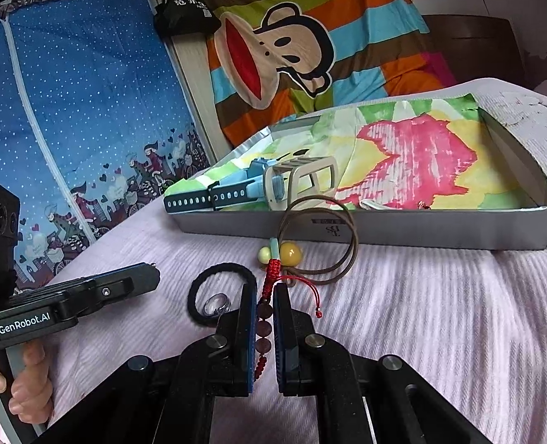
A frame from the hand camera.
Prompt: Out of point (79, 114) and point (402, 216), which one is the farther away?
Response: point (79, 114)

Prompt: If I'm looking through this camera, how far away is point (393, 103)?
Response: 0.300 meters

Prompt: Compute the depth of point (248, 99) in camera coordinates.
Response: 1.249 meters

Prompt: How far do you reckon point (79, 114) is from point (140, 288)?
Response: 0.916 meters

